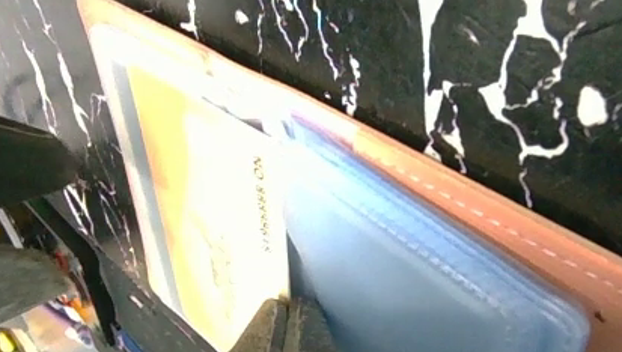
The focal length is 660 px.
**depth check: the point at (434,328) vs the point at (533,197), which is farther
Tell me briefly.**
Probably the point at (434,328).

**depth check: the point at (36,298) vs the point at (396,2), which is farther
Tell me briefly.**
Probably the point at (36,298).

**depth check: the point at (315,27) vs the point at (535,106), which is farther
Tell me briefly.**
Probably the point at (315,27).

**Let me know whether the point at (369,11) is farther from the camera than 30 centimeters.**
No

**Report the point-to-point distance between the point at (533,197) and the point at (36,298). Tell me briefly.**
Close to 11.3 centimeters.

